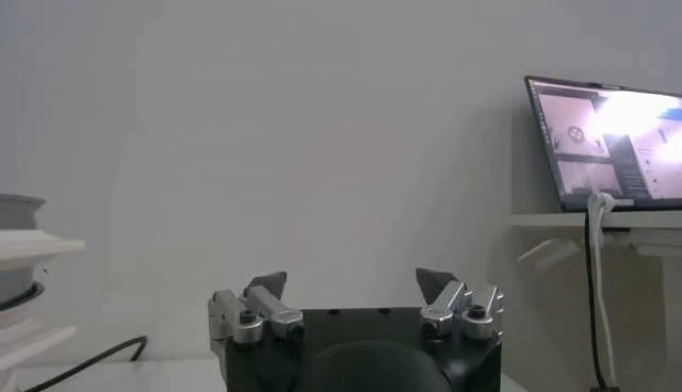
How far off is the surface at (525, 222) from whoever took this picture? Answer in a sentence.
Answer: Along the camera's viewing axis, the surface at (525, 222) is 57.7 cm out.
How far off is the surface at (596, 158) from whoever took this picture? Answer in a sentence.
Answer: Along the camera's viewing axis, the surface at (596, 158) is 62.0 cm out.
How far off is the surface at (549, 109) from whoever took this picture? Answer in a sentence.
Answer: Along the camera's viewing axis, the surface at (549, 109) is 63.6 cm out.
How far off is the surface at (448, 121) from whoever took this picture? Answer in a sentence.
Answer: Along the camera's viewing axis, the surface at (448, 121) is 64.6 cm out.
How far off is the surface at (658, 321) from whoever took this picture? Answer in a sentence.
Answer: Along the camera's viewing axis, the surface at (658, 321) is 67.9 cm out.
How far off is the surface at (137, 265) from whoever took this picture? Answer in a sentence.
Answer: Along the camera's viewing axis, the surface at (137, 265) is 52.2 cm out.
